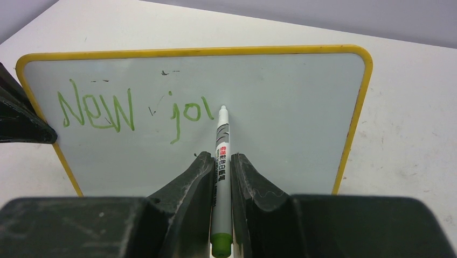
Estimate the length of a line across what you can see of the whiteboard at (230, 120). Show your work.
Actual size: about 29.7 cm
Endpoints: (50, 124), (358, 118)
Apparent size = sqrt((358 - 50)^2 + (124 - 118)^2) = 308 px
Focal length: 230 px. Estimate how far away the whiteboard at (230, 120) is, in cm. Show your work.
Depth = focal length * actual size / apparent size = 230 * 29.7 / 308 = 22.2 cm
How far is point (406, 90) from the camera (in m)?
0.423
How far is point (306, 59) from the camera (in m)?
0.188
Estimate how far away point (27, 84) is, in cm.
20.9
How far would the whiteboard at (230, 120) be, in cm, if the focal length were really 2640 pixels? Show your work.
Depth = focal length * actual size / apparent size = 2640 * 29.7 / 308 = 254.6 cm
